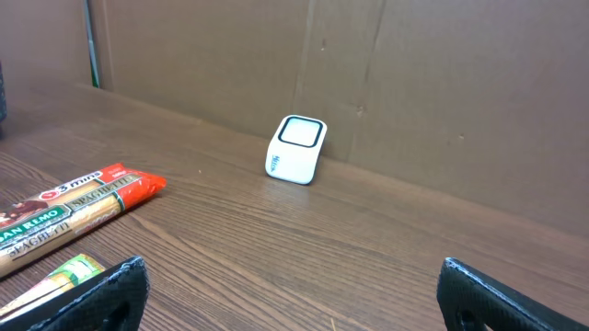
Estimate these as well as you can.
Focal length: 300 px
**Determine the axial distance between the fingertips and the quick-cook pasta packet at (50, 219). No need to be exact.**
192 mm.

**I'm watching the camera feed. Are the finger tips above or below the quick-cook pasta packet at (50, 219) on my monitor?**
Below.

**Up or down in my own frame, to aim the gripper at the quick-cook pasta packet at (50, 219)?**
Down.

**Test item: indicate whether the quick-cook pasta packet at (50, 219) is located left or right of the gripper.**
Left.

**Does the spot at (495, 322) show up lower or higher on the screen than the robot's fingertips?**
Lower.

